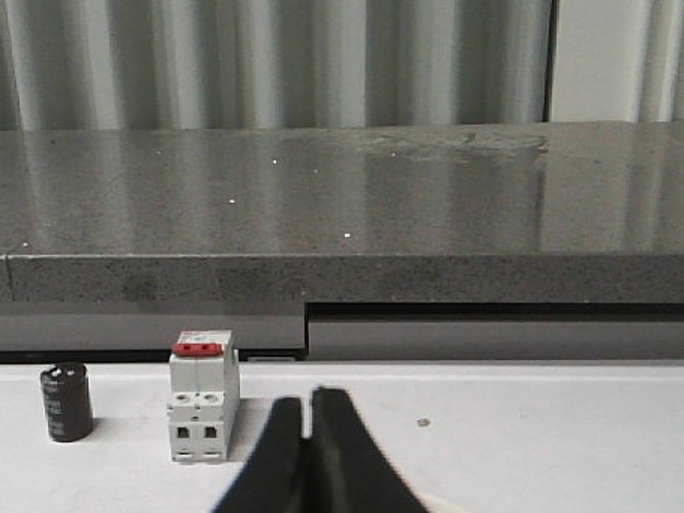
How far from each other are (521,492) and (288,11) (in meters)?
0.767

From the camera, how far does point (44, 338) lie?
59.2cm

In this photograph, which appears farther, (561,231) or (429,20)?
(429,20)

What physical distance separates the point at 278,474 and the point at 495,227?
0.557 metres

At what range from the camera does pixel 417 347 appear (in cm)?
60.5

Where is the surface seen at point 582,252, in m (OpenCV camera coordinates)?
(0.179, -0.003, 0.562)

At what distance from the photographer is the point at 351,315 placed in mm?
602

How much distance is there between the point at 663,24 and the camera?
1.060m

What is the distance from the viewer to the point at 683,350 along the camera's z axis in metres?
0.603

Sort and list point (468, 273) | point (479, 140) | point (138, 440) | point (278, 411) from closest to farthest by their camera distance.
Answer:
point (278, 411)
point (138, 440)
point (468, 273)
point (479, 140)

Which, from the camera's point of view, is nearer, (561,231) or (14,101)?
(561,231)

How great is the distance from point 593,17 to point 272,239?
0.686m

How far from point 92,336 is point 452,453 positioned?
30.0 centimetres

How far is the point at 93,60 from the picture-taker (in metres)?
1.049

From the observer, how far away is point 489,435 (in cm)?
50.2

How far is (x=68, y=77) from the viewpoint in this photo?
3.514 feet

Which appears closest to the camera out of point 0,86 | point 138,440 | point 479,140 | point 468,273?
point 138,440

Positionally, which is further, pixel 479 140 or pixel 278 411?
pixel 479 140

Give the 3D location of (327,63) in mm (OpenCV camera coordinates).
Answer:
(-20, -274, 1048)

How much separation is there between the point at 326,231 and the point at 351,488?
53.4cm

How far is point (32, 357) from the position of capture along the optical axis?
1.969 ft

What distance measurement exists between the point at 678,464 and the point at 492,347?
0.546 feet

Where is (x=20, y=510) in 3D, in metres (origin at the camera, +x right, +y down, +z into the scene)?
(-0.188, 0.149, 0.428)
